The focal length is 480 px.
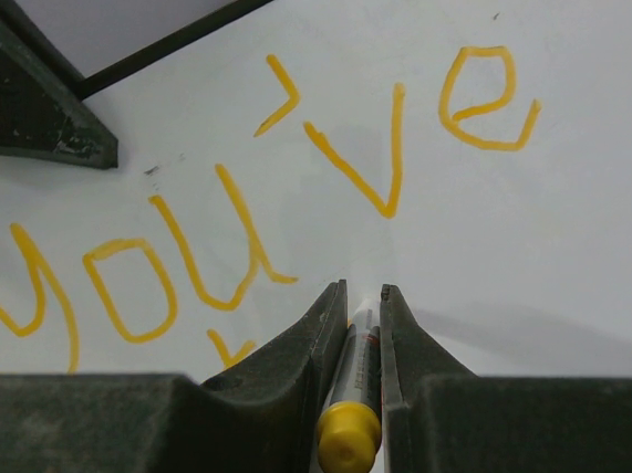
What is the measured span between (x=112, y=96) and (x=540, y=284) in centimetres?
18.1

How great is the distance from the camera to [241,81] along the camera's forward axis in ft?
0.608

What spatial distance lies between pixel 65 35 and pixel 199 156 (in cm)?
51.7

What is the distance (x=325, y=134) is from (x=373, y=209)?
34 millimetres

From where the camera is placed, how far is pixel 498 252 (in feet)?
0.602

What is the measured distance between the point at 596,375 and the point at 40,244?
0.231 m

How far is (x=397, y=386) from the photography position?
0.073m

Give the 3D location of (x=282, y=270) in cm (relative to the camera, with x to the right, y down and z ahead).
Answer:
(-1.2, 1.3, 19.5)

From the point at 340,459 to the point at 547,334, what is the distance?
0.144 m

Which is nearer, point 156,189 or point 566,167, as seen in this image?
point 566,167

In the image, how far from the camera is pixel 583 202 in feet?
0.577

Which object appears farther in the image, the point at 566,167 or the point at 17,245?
the point at 17,245

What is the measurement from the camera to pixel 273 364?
87 mm

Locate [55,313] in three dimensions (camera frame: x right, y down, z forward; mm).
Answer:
(-103, 31, 207)

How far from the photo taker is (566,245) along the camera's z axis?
0.179 m

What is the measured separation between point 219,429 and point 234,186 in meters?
0.153

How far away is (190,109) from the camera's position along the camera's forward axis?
18.9 cm

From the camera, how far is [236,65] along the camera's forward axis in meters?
0.185

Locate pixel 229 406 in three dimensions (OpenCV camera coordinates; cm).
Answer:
(-0.7, 1.5, 4.4)

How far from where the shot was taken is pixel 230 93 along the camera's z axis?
0.612 feet

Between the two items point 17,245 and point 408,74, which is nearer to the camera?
point 408,74
